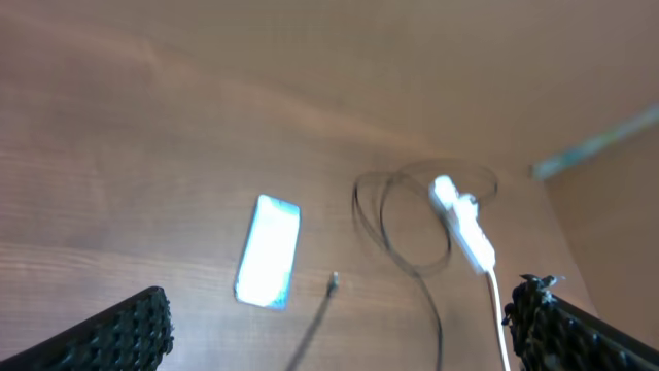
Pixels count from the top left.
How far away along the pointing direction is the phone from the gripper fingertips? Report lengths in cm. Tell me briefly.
33.2 cm ahead.

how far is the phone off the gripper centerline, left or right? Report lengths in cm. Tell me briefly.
Looks like 9.1 cm left.

